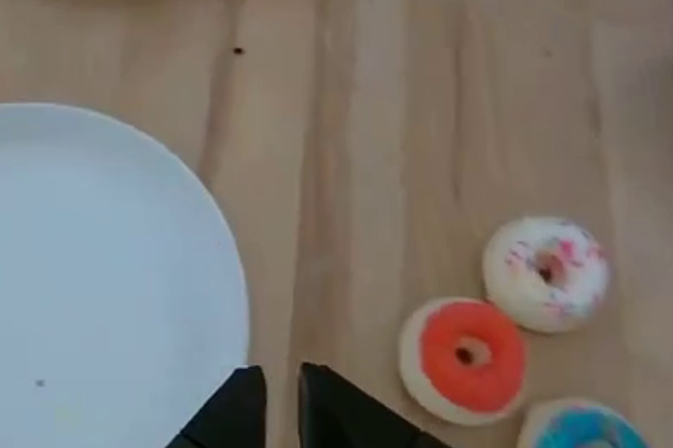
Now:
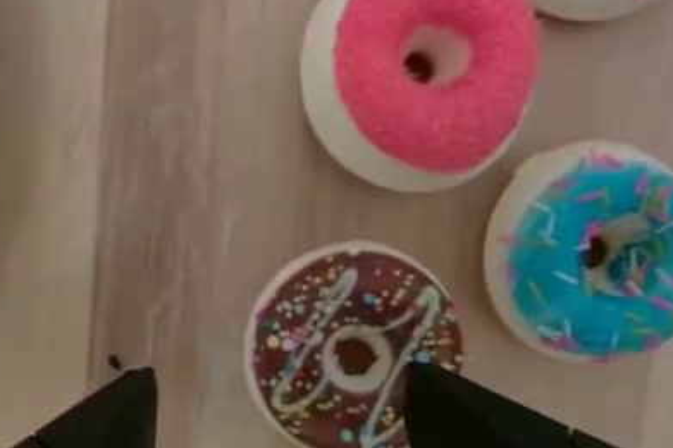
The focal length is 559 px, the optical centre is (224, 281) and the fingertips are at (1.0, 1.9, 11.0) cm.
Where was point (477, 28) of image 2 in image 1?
[491, 339]
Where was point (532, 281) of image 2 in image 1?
out of view
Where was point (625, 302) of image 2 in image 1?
out of view
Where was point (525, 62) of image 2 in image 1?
[519, 356]
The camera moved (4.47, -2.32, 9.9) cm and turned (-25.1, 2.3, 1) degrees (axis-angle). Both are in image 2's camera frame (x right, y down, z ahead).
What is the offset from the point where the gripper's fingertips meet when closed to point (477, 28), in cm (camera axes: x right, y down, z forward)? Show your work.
Same point in image 1: (491, 339)
Lens distortion: small
Without the rotation = (491, 339) rotated by (25.1, -2.3, -1) degrees = (476, 83)
Disparity in y = 83 − 28 = 55 px
Pixels from centre = 83 − 281 = -198 px
Depth = (focal length × move down − pixels from centre × move ahead) / disparity = (559 × (-2.32) − (-198) × 9.9) / 55 = (-1296.88 − (-1960.2)) / 55 = 663.32 / 55 = 12.1 cm
Right of the camera = (x − centre x) × depth / focal length = (477 − 224) × 12.1 / 559 = 5.5 cm
Down from the camera = (y − centre y) × depth / focal length = (28 − 281) × 12.1 / 559 = -5.5 cm
Offset = (right, down, depth) − fingertips = (5.5, -5.5, 12.1) − (1.0, 1.9, 11.0) = (4.5, -7.4, 1.1) cm
Between the fingers? no
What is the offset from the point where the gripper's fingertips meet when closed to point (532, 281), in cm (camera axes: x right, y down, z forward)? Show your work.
Same point in image 1: out of view, so can't triangulate
Depth by eye ≈ 12.3 cm
Right of the camera = (x − centre x) × depth / focal length = (532 − 224) × 12.3 / 559 = 6.8 cm
Down from the camera = (y − centre y) × depth / focal length = (281 − 281) × 12.3 / 559 = 0.0 cm
Offset = (right, down, depth) − fingertips = (6.8, 0.0, 12.3) − (1.0, 1.9, 11.0) = (5.8, -1.9, 1.3) cm
Between the fingers? no
